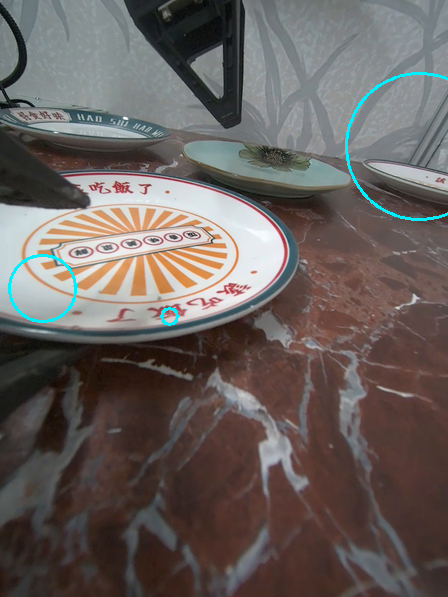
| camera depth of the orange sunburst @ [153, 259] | 14.0 centimeters |
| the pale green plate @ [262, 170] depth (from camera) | 32.1 centimeters |
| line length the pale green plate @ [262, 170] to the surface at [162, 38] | 19.2 centimeters |
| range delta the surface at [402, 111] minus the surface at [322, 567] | 46.6 centimeters |
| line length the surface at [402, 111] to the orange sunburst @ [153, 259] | 70.8 centimeters |
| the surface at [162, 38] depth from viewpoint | 14.9 centimeters |
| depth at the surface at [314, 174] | 32.8 centimeters |
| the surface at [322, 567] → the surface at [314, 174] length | 36.2 centimeters |
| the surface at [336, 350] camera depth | 12.0 centimeters |
